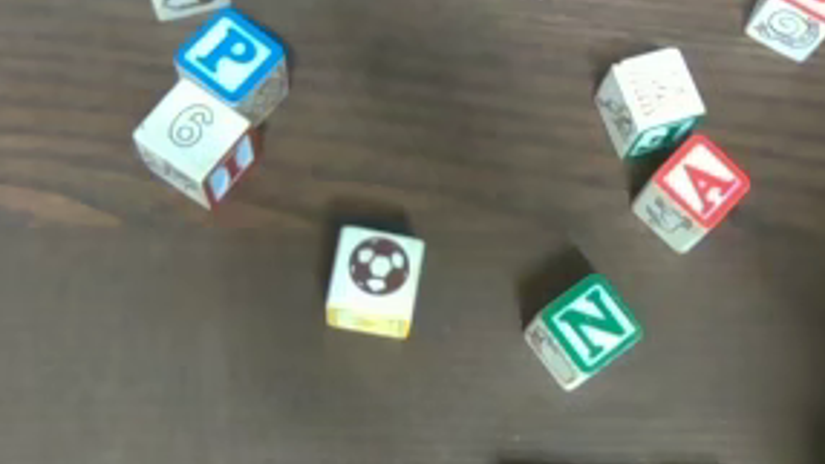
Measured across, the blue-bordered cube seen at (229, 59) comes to 3.7cm.
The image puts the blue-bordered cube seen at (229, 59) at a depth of 33.8cm.
